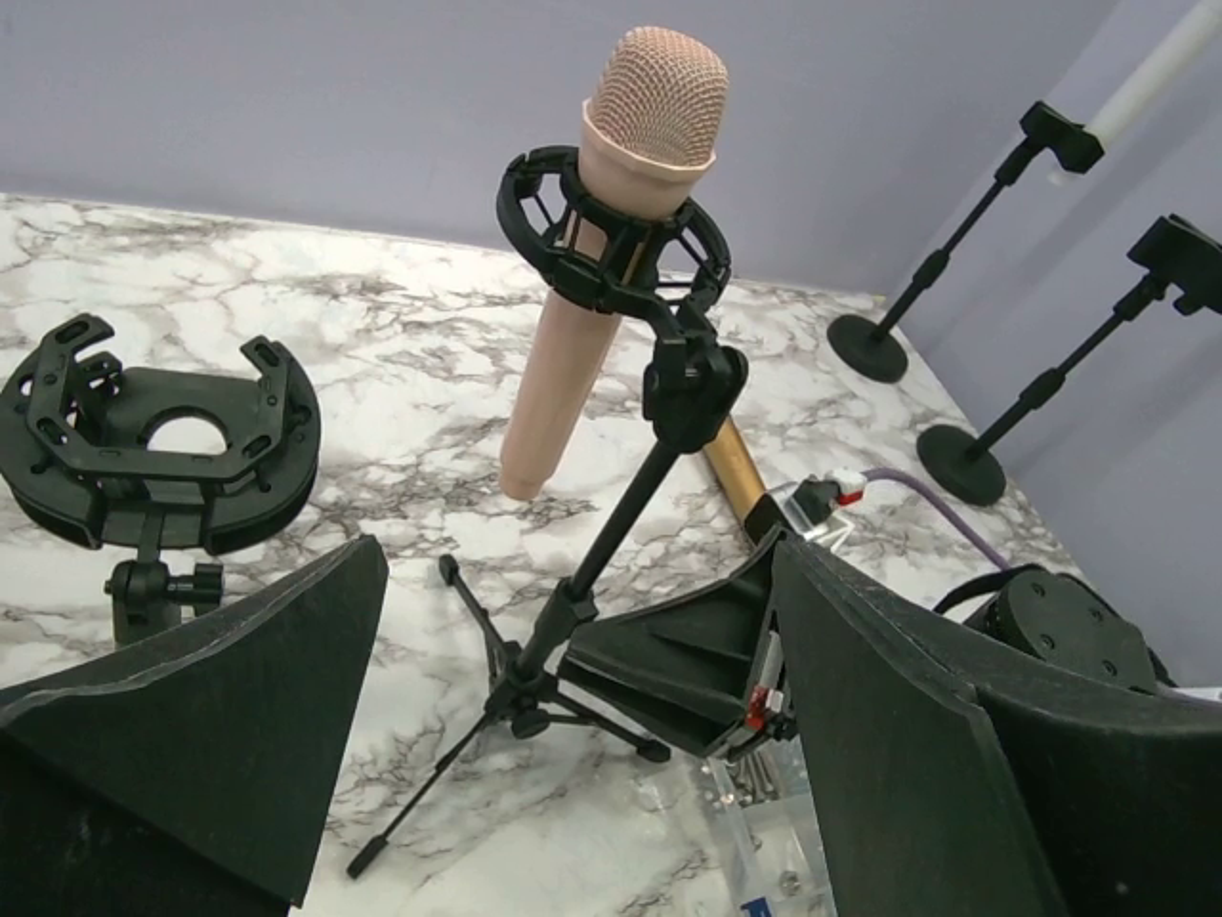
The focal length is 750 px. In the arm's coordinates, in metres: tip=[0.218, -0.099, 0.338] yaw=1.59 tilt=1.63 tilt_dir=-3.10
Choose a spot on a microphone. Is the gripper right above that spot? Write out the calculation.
Microphone: pixel (652, 119)
Where the gripper would land: below the picture
Offset right in the picture ≈ 0.009 m
Offset up in the picture ≈ 0.161 m
Picture right, in the arm's axes = (cos(yaw), sin(yaw)) = (cos(1.59), sin(1.59)) = (-0.019, 1.000)
Picture up, in the arm's axes = (-sin(yaw), cos(yaw)) = (-1.000, -0.019)
Move = offset right × picture right + offset up × picture up = 0.009 × (-0.019, 1.000) + 0.161 × (-1.000, -0.019) = (-0.161, 0.006) m
Target = tip + move = (0.218, -0.099) + (-0.161, 0.006) = (0.057, -0.093) m
Distance to move = √((-0.161)² + 0.006²) = 0.161 m
Lined up (within 0.02 m)? 0.161 ≥ 0.02, so no
